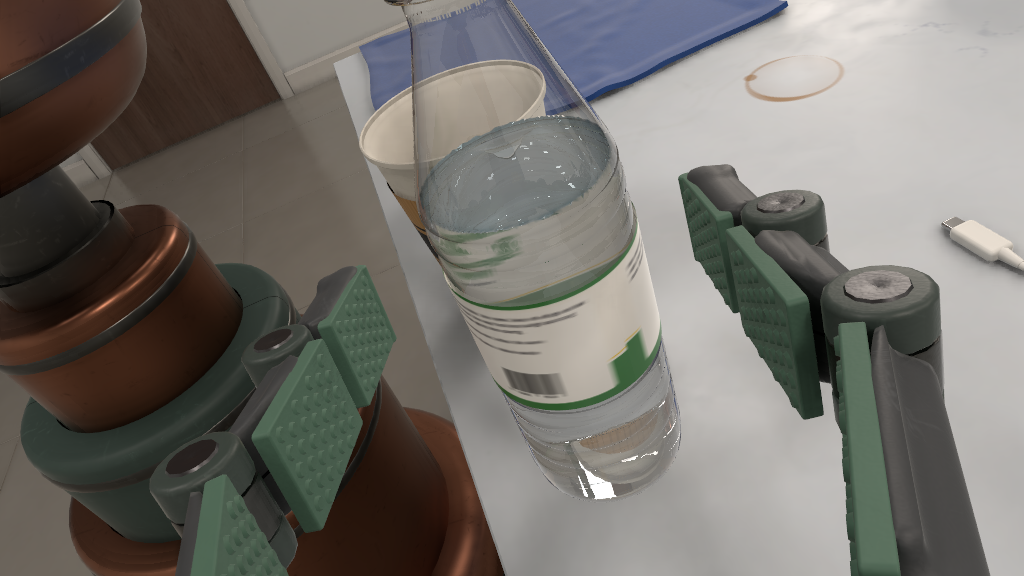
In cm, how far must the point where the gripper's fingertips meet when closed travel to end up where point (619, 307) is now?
4.9

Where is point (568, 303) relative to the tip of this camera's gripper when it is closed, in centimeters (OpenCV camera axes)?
(1.2, 0.4, 3.0)

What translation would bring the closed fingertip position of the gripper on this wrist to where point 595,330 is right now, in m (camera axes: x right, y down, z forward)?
(0.021, 0.013, 0.039)

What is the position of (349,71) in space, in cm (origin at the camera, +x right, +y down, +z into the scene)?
(-17.3, -23.1, 73.6)

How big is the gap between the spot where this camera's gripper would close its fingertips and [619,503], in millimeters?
135

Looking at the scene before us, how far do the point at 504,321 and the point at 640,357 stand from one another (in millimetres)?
51

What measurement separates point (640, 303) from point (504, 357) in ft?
0.153

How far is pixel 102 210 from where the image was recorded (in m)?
0.656

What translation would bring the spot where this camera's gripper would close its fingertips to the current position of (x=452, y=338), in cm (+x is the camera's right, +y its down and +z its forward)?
(-3.6, 2.7, 20.0)

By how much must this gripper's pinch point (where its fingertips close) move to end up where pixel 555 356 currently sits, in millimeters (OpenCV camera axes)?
(9, 21, 43)

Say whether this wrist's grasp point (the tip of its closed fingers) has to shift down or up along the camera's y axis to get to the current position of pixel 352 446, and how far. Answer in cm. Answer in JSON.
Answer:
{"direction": "down", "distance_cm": 3.4}

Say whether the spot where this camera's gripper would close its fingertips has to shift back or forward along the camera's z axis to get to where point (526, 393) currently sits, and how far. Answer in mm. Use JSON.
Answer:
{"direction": "forward", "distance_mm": 60}

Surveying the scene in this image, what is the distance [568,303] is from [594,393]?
41 mm

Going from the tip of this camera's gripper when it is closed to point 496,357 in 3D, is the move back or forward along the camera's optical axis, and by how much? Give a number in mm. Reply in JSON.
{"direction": "forward", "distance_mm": 55}

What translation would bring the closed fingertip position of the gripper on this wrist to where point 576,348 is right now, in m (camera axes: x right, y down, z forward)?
(0.015, 0.018, 0.041)

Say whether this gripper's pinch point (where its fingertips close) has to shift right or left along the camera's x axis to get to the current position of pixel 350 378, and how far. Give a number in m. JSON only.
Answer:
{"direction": "left", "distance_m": 0.043}

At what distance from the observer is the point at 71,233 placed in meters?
0.608

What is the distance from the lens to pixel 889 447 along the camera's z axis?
0.077 metres

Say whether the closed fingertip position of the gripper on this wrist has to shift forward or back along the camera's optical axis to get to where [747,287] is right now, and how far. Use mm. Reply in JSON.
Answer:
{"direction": "back", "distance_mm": 38}

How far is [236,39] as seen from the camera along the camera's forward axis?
282.7 cm
